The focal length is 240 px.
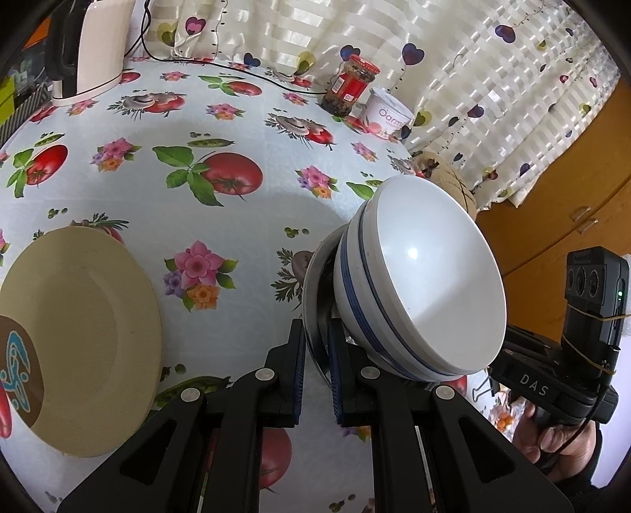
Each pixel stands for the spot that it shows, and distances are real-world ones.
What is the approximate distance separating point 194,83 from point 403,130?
0.511 m

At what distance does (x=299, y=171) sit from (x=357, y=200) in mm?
83

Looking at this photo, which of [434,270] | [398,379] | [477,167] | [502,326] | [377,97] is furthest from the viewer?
[477,167]

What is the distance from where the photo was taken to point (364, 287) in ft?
0.305

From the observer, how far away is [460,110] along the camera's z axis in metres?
0.496

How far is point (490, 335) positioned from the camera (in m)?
0.108

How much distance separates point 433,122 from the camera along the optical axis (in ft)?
1.839

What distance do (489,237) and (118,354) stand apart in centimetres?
116.2

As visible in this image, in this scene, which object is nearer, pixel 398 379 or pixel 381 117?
pixel 398 379

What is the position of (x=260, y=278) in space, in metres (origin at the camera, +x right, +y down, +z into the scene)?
(-0.043, 0.010, 0.194)

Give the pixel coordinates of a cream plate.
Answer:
(79, 339)

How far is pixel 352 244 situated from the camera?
0.102 m

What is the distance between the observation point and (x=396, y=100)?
1.478ft

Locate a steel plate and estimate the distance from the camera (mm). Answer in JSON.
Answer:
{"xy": [313, 284], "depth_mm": 127}

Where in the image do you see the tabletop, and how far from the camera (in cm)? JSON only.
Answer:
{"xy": [237, 130], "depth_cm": 26.9}

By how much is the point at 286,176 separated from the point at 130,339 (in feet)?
0.743

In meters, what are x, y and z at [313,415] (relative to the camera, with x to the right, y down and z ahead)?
(0.000, 0.114, 0.159)

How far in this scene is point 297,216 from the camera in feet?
0.798

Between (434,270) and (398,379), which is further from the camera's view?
(434,270)

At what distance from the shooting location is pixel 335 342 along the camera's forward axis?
95 millimetres
